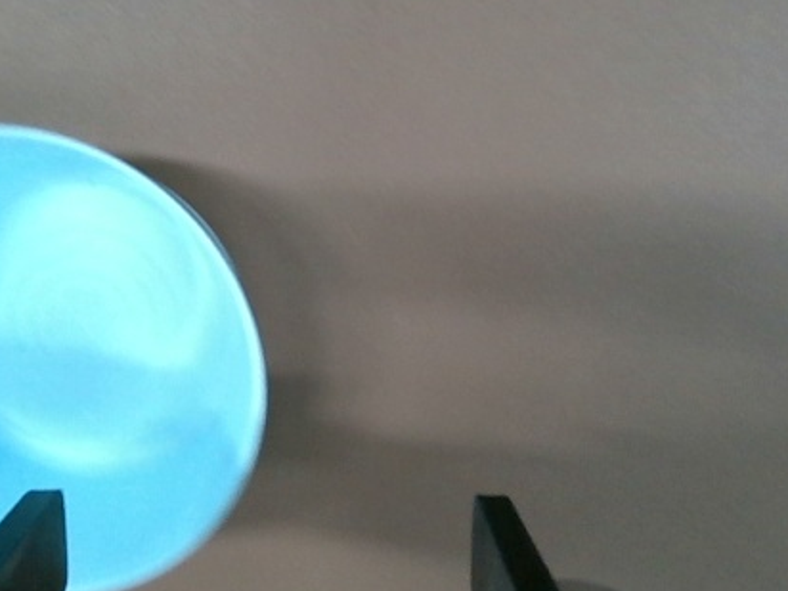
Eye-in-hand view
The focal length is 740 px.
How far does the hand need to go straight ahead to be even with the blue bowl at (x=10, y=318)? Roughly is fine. 5 centimeters
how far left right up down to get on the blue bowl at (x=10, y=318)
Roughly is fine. 8 centimeters left / 3 centimeters up
